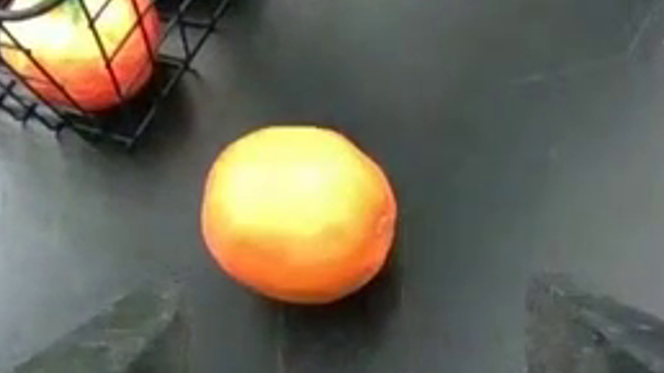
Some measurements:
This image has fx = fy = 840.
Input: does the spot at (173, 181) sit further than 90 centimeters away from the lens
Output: Nope.
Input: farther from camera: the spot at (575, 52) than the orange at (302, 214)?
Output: Yep.
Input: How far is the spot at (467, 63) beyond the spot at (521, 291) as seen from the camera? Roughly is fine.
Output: 7 centimeters.
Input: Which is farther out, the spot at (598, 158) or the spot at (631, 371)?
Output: The spot at (598, 158).
